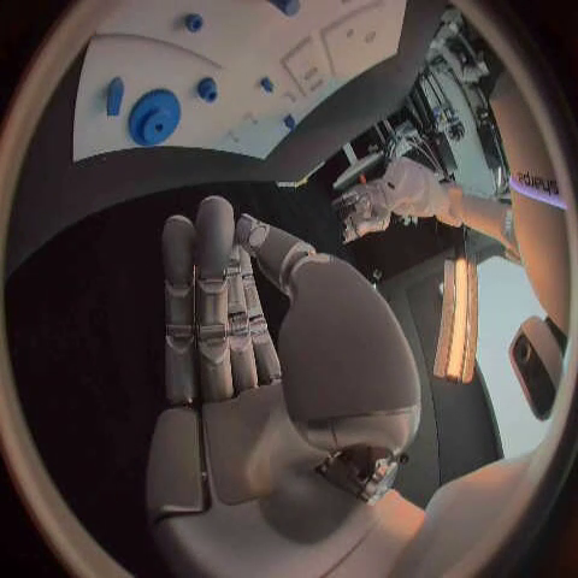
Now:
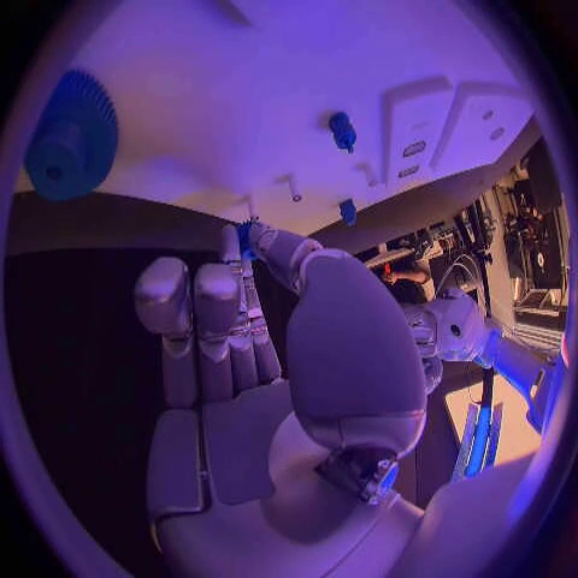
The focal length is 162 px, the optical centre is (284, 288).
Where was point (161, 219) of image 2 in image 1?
[185, 159]
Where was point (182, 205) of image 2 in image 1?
[197, 145]
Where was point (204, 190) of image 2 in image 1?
[209, 133]
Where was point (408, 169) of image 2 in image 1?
[316, 84]
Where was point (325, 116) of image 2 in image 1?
[259, 81]
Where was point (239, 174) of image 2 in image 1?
[225, 120]
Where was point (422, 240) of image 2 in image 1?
[388, 141]
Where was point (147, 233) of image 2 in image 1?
[174, 173]
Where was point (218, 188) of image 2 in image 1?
[216, 130]
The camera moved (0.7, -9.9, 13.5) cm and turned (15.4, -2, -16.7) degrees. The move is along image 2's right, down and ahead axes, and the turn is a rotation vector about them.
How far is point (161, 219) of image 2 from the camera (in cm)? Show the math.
Match in image 1: (185, 159)
Lens distortion: too large to triangulate
Depth ≈ 12.5 cm
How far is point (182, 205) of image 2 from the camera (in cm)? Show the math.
Match in image 1: (197, 145)
Lens distortion: too large to triangulate
Depth ≈ 11.7 cm
